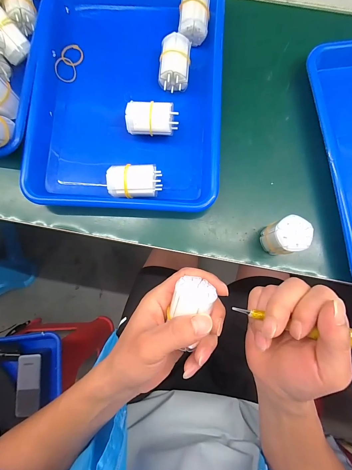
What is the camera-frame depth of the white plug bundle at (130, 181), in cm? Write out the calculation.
Edges: (106, 182), (161, 180)
Real size across the view ≈ 7.0 cm
Apparent size = √((161 − 106)² + (182 − 180)²) = 55 px
Focal length ≈ 250 px
Distance from the camera = focal length × real size ÷ apparent size = 250 × 7.0 ÷ 55 = 31.8 cm
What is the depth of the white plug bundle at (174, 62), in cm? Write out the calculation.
Edges: (175, 31), (171, 93)
Real size across the view ≈ 8.3 cm
Apparent size = √((175 − 171)² + (93 − 31)²) = 62 px
Distance from the camera = focal length × real size ÷ apparent size = 250 × 8.3 ÷ 62 = 33.5 cm
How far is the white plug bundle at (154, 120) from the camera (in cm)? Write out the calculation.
Edges: (125, 121), (178, 122)
Real size across the view ≈ 7.0 cm
Apparent size = √((178 − 125)² + (122 − 121)²) = 53 px
Distance from the camera = focal length × real size ÷ apparent size = 250 × 7.0 ÷ 53 = 33.0 cm
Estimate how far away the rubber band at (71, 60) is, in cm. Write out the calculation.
Edges: (60, 55), (83, 55)
Real size across the view ≈ 3.3 cm
Apparent size = 83 − 60 = 23 px
Distance from the camera = focal length × real size ÷ apparent size = 250 × 3.3 ÷ 23 = 35.9 cm
